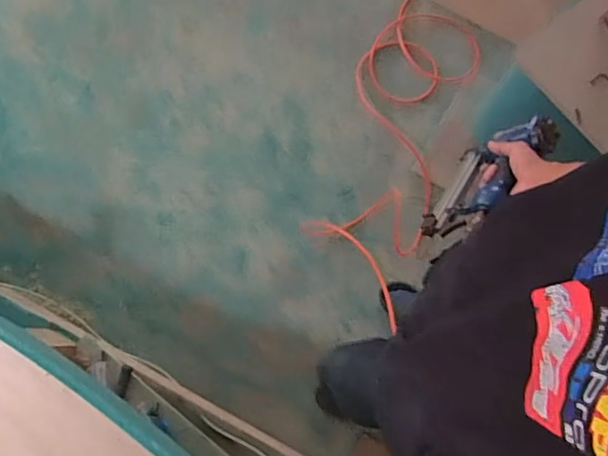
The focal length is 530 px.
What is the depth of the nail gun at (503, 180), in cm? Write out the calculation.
Opposite edges: (423, 235), (546, 116)
True span: about 27.6 cm
Apparent span = sqrt((546 - 423)^2 + (235 - 116)^2) = 171 px
Depth = focal length * true span / apparent span = 530 * 27.6 / 171 = 85.5 cm
